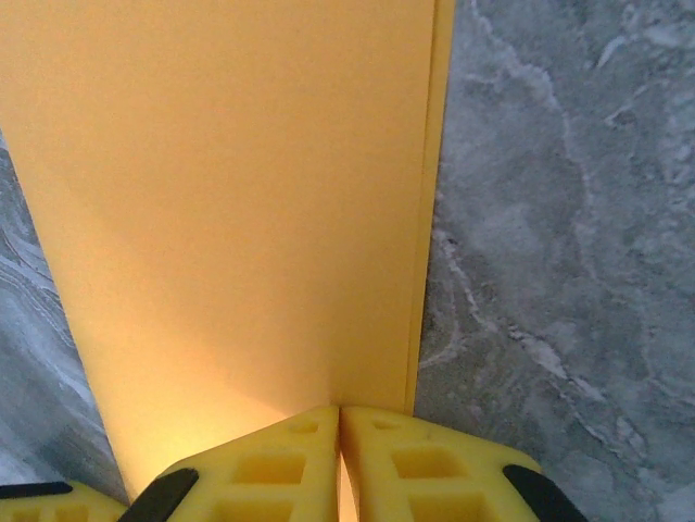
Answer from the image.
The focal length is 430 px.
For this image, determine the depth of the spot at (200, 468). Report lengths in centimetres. Approximately 6.4 centimetres.
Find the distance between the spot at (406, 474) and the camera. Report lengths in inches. 2.8 inches or so.
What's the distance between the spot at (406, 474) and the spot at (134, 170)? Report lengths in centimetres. Somewhere around 7.9 centimetres.
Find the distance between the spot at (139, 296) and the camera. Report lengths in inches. Close to 4.0 inches.
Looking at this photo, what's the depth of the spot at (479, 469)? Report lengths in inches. Around 2.4 inches.
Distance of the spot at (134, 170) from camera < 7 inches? yes
